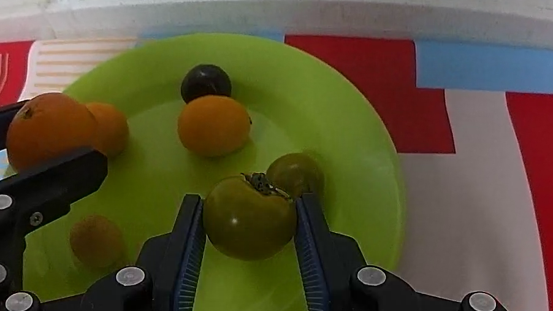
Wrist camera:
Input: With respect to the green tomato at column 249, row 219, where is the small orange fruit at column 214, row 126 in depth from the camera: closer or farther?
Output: farther
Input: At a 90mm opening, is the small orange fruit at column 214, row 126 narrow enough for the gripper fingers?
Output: yes
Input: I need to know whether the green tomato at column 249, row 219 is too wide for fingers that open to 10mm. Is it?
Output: yes
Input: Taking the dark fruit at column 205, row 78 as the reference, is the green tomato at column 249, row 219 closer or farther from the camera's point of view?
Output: closer
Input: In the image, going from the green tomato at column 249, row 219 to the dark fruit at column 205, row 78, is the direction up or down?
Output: up
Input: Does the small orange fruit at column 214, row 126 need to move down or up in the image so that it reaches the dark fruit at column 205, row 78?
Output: up
